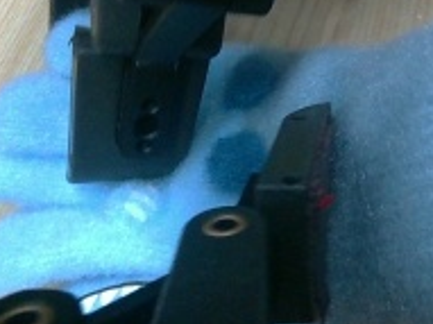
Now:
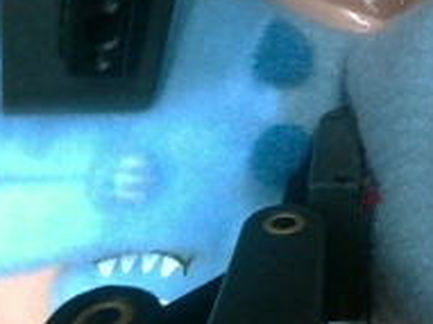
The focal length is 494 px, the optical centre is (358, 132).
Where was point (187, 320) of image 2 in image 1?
on the gripper
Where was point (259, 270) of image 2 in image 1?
on the gripper
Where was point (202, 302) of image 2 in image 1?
on the gripper
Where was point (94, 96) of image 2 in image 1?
on the gripper
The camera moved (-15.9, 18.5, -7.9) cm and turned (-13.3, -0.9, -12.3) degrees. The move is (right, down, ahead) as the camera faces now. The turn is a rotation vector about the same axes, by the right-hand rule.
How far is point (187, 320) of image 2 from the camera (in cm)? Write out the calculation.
In image 1: it moves with the camera, so can't triangulate
Estimated depth: about 6.4 cm
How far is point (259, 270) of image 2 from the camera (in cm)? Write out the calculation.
In image 1: it moves with the camera, so can't triangulate
Estimated depth: about 6.3 cm
